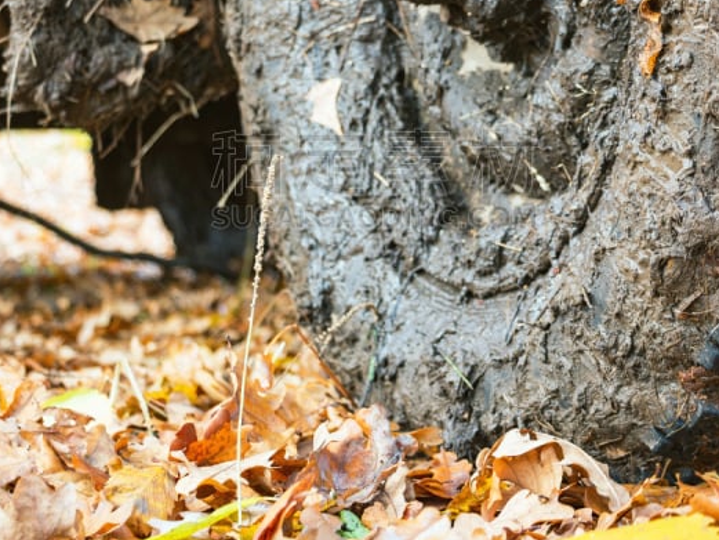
I want to know how far the dry brown leaf at (552, 468) is from the camera. I need it in metres. Answer: 1.025
How far is the small branch at (82, 242) from where the picture was taken in metres? Answer: 2.007
